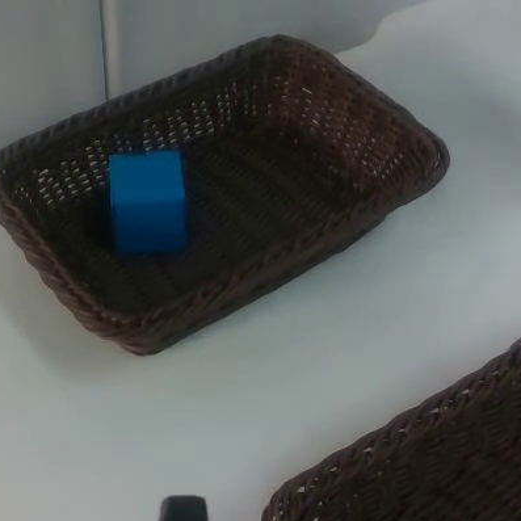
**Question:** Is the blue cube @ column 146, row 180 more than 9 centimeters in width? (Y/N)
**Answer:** N

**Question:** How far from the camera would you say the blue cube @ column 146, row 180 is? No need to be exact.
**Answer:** 21 inches

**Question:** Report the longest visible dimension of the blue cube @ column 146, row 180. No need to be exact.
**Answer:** 3 inches

